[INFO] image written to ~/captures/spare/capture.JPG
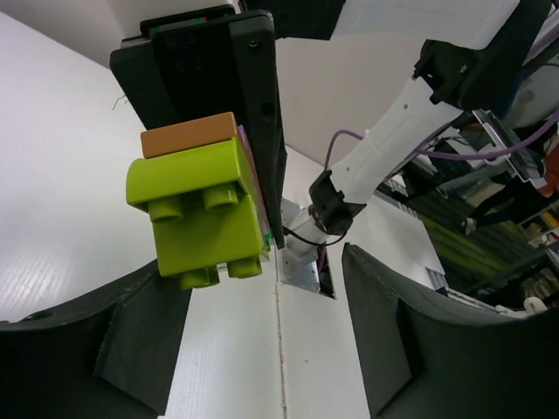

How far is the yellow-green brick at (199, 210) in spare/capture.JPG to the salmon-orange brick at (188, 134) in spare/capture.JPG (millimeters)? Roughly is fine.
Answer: 24 millimeters.
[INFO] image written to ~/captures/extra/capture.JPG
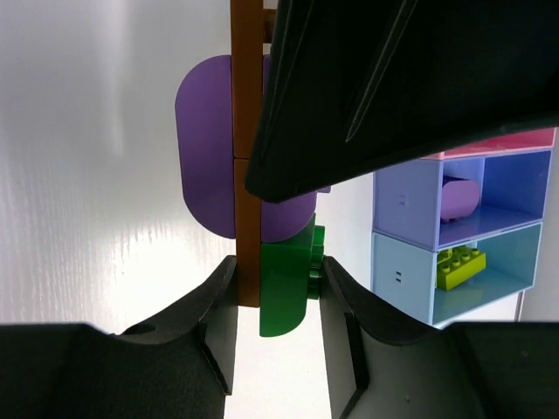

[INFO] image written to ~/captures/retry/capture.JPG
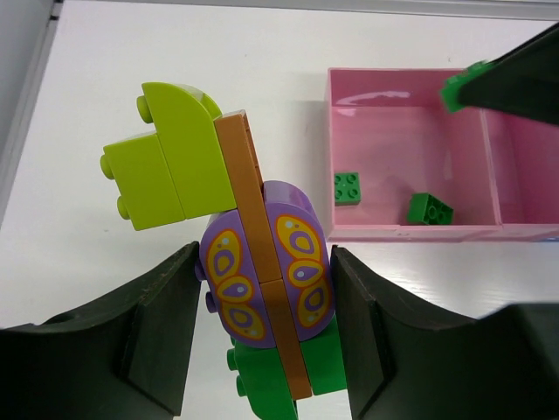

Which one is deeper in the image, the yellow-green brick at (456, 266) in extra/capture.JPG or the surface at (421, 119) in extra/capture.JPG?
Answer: The yellow-green brick at (456, 266) in extra/capture.JPG.
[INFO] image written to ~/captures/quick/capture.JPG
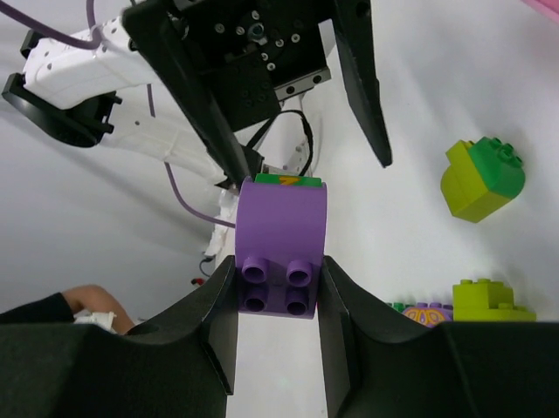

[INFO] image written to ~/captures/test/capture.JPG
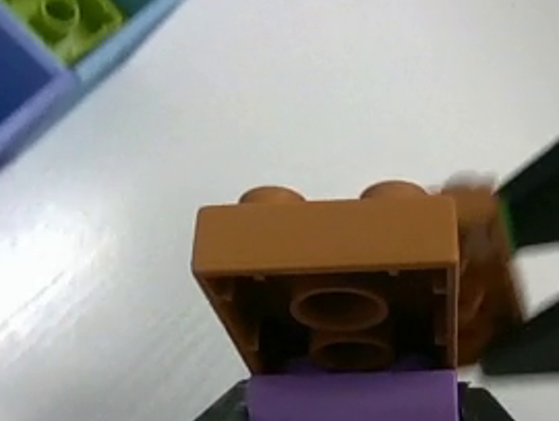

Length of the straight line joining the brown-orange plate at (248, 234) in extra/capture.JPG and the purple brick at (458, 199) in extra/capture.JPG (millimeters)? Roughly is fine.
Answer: 284 millimeters.
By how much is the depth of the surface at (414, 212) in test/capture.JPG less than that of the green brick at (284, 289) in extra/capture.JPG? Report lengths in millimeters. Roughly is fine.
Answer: 38 millimeters.
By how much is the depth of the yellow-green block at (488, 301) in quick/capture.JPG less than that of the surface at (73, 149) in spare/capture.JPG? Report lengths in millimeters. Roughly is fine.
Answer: 218 millimeters.
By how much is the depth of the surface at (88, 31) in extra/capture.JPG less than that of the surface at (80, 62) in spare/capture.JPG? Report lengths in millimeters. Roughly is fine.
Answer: 388 millimeters.
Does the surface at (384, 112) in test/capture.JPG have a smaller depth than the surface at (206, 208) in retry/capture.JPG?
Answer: No.
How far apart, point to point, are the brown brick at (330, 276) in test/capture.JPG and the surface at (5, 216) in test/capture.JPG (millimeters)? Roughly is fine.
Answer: 245 millimeters.
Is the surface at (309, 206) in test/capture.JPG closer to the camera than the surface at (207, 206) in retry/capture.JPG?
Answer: Yes.
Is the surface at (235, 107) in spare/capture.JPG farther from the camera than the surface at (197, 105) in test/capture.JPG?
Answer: No.
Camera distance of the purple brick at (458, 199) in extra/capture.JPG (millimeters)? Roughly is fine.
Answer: 339 millimeters.
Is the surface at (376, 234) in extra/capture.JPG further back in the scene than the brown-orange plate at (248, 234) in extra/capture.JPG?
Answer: Yes.
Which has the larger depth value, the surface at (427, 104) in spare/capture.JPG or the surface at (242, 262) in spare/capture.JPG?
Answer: The surface at (427, 104) in spare/capture.JPG.
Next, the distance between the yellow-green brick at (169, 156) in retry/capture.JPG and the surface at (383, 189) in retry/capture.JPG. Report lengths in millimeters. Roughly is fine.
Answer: 308 millimeters.
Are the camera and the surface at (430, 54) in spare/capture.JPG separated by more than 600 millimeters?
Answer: No.
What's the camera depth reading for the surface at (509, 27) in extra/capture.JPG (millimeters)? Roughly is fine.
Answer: 63 millimeters.
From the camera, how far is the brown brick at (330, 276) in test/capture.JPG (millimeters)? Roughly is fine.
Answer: 101 millimeters.
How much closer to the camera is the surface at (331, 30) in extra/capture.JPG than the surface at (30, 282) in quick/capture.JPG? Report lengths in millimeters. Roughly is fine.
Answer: 1453 millimeters.
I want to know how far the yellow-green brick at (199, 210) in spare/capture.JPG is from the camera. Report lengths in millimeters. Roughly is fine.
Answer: 104 millimeters.
